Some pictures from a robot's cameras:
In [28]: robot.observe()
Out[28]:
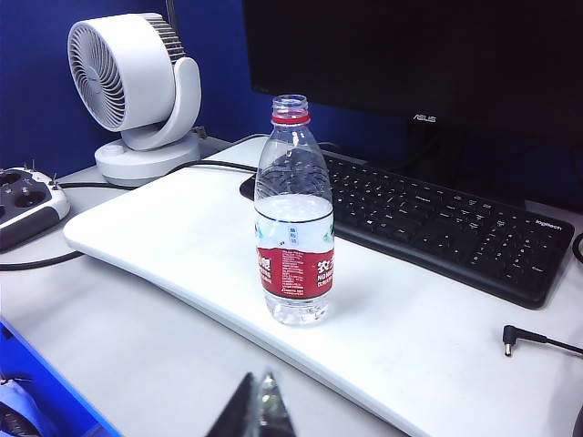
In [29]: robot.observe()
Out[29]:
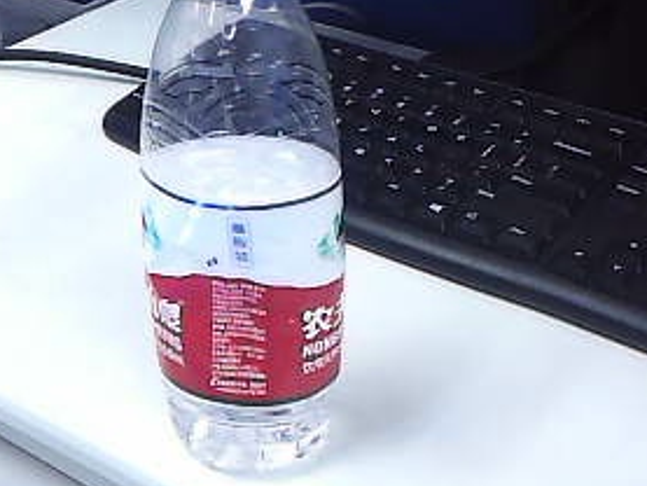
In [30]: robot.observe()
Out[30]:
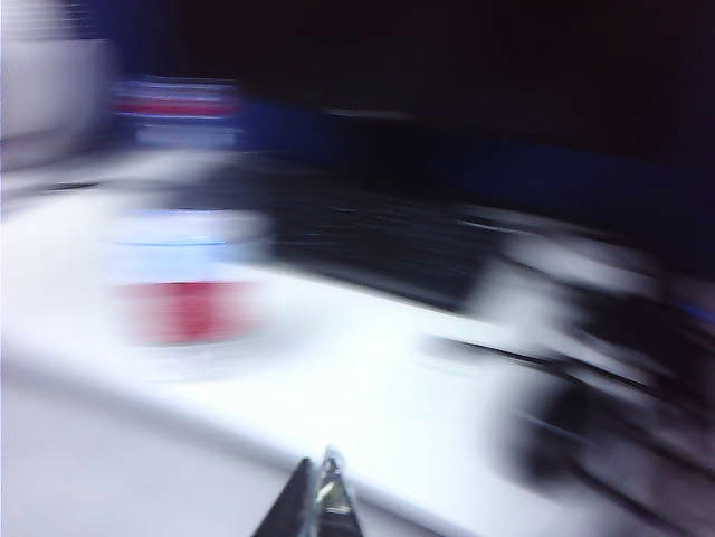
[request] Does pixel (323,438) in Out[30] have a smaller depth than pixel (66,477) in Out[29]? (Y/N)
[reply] Y
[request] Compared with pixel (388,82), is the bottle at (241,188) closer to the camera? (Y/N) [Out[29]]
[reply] Y
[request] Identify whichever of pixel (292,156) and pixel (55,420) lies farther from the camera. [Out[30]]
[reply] pixel (292,156)
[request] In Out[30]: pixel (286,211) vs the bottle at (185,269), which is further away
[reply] pixel (286,211)
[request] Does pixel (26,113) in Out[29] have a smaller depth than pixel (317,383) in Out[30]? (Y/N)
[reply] N
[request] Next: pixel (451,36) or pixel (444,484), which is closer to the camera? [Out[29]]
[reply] pixel (444,484)
